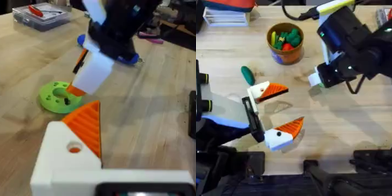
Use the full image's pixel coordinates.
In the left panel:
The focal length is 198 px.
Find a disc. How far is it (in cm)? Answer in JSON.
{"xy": [60, 97], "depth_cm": 42.9}
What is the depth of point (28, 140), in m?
0.330
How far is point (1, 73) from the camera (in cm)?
45.5
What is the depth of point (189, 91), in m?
0.588
